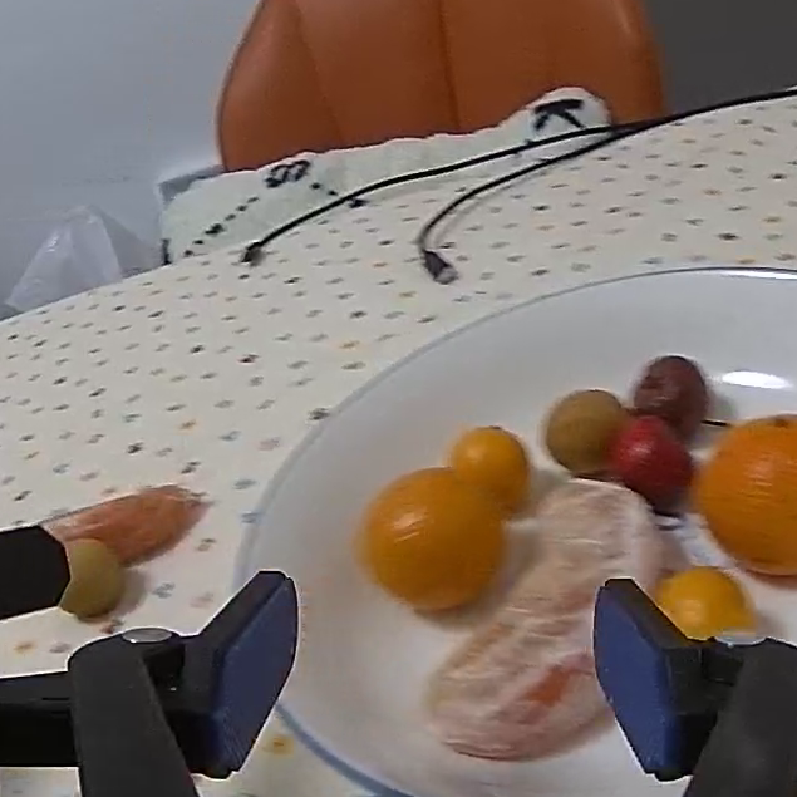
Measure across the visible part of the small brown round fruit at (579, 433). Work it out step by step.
Real span ≈ 2.5 cm
Edges: (565, 467), (599, 390)
Apparent span = √((599 − 565)² + (467 − 390)²) = 84 px
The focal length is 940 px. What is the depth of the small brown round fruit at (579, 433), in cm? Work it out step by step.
Depth = focal length × real span / apparent span = 940 × 2.5 / 84 = 28.0 cm
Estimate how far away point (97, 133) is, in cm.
174.9
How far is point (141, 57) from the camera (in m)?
1.682
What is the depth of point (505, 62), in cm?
88.5
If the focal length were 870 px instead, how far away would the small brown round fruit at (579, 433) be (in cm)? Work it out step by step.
Depth = focal length × real span / apparent span = 870 × 2.5 / 84 = 25.9 cm
